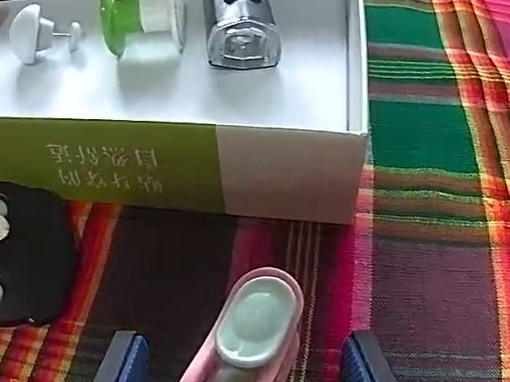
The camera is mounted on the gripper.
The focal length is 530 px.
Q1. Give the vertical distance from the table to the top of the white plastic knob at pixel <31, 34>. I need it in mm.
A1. approximately 25 mm

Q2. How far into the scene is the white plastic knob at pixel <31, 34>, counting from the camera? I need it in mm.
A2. approximately 202 mm

